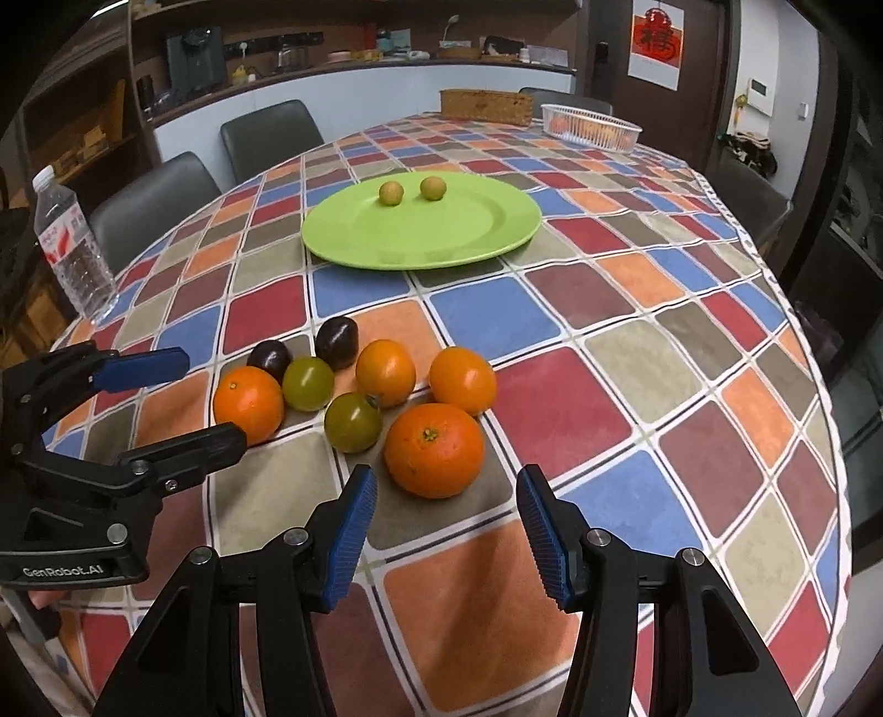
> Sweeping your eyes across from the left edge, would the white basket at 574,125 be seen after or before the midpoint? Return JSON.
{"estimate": "after"}
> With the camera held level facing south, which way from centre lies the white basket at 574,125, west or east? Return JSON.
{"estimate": "west"}
